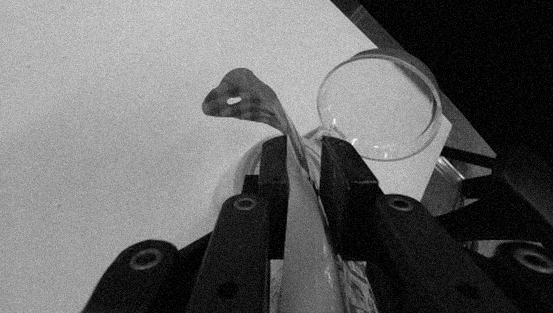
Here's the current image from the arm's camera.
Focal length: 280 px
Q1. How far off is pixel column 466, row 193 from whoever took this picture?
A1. 138.8 centimeters

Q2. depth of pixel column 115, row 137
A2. 25.3 centimeters

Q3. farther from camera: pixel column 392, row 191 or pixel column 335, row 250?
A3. Pixel column 392, row 191

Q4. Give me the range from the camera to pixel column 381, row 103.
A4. 18.9 centimeters

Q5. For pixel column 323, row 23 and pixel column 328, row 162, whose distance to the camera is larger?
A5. Pixel column 323, row 23

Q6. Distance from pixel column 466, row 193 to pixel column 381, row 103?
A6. 150.1 centimeters

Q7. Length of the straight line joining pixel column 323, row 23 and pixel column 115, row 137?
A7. 30.2 centimeters

